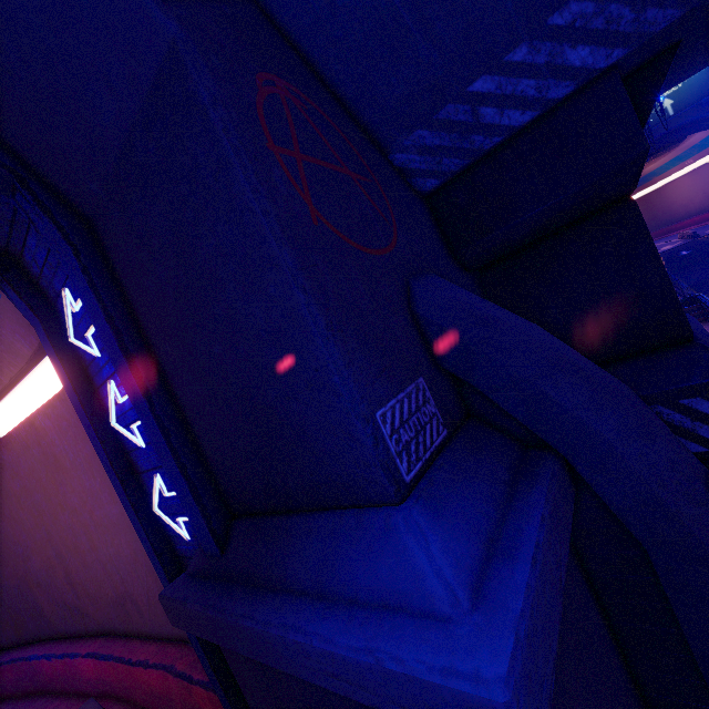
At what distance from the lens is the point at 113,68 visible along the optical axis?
2.86 m

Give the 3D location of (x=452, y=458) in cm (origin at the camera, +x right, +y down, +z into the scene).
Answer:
(90, 95, 324)

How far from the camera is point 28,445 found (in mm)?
9312

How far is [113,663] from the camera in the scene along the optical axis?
345 inches

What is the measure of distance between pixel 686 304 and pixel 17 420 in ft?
86.0

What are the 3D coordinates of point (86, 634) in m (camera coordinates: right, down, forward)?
(-7.89, 8.25, 10.46)

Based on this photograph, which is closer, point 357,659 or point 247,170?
point 357,659

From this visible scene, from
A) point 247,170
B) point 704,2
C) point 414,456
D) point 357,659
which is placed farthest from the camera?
point 704,2

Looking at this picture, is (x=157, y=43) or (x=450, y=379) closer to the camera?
(x=157, y=43)

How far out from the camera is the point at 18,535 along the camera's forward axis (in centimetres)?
1078

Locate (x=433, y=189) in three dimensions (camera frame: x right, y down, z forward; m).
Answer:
(1.11, -2.30, 4.96)

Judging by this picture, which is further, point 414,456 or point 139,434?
point 139,434

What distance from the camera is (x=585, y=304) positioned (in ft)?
15.6

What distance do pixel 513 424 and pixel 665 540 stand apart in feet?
4.83

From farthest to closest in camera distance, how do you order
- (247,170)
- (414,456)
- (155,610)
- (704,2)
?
(155,610)
(704,2)
(414,456)
(247,170)

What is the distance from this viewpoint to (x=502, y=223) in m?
4.68

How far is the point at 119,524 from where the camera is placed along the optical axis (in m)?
8.12

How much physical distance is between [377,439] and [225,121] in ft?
8.52

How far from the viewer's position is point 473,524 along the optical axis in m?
2.67

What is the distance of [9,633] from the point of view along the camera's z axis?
1210 centimetres

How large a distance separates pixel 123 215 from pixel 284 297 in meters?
2.30

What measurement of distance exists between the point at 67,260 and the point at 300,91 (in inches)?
126

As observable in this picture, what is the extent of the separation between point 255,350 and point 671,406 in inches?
190
